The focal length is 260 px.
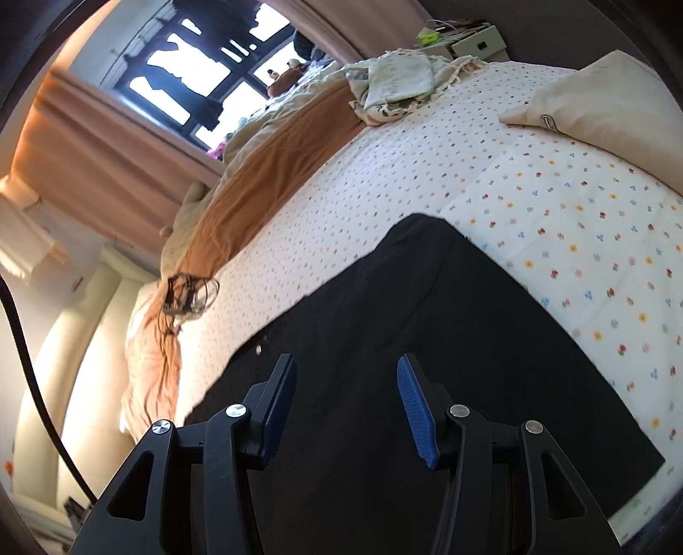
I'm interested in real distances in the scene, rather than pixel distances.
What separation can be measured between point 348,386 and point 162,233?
1661mm

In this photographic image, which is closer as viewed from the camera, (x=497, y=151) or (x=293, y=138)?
(x=497, y=151)

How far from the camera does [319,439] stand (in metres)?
0.22

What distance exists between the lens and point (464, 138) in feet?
1.08

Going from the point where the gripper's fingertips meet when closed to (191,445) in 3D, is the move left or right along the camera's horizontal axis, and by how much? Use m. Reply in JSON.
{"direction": "left", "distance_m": 0.050}

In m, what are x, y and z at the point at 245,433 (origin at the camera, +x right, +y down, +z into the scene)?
(-0.032, 0.044, 0.072)

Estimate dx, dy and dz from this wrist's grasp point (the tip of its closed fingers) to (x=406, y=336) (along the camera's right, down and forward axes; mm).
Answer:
(53, 1, 97)

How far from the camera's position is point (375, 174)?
453 mm

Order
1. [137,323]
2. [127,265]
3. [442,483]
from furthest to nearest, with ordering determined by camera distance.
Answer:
[127,265] > [137,323] > [442,483]

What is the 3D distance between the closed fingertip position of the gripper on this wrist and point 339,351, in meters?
0.14

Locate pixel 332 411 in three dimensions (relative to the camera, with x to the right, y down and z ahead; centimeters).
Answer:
(-1.2, 11.3, 23.6)

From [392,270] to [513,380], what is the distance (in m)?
0.16

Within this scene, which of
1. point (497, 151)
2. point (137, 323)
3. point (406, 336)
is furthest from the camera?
point (137, 323)

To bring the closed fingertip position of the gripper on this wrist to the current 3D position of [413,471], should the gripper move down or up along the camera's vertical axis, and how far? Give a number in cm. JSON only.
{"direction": "down", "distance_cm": 9.3}

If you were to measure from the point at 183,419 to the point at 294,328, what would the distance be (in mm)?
492

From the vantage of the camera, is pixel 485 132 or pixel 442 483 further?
pixel 485 132

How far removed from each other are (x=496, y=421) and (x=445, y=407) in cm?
10.7

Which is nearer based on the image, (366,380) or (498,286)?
(498,286)

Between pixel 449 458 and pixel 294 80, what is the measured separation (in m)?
2.37

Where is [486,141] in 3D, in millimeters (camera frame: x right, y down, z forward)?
(203, -219, 291)

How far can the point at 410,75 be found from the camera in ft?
1.71

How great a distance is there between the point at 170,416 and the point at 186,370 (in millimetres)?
170

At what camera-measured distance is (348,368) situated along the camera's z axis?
0.831 ft

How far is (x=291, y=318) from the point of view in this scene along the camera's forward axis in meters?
0.36

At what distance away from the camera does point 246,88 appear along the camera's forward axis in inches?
68.93

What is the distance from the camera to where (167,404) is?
0.68 metres

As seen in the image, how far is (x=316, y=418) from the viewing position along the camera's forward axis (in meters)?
0.24
